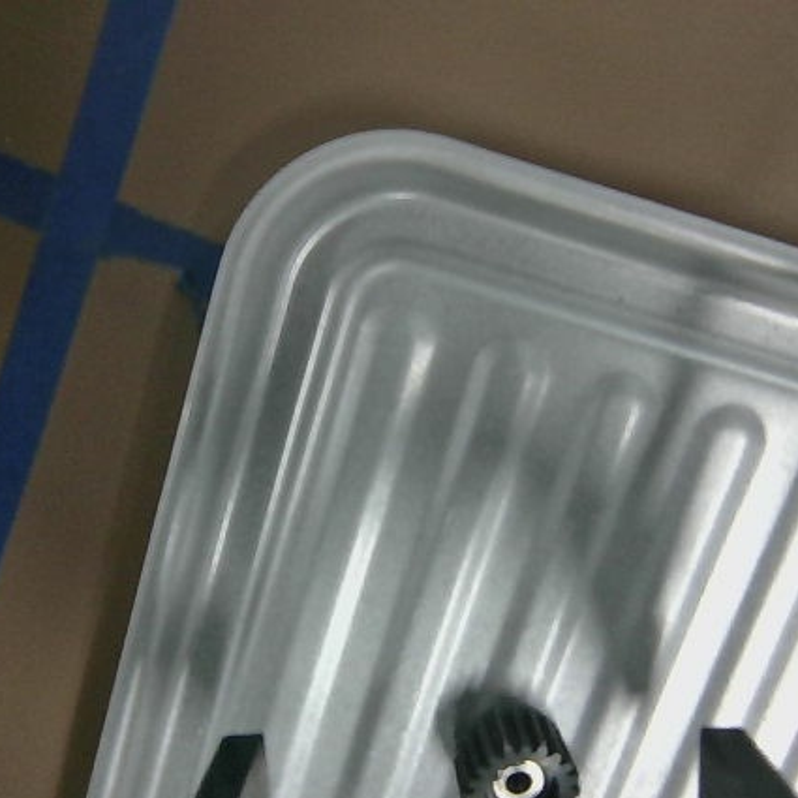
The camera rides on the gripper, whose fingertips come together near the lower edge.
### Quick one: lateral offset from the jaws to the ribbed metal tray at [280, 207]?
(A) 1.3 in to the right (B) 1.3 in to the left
B

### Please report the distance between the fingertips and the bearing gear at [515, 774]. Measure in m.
0.007 m

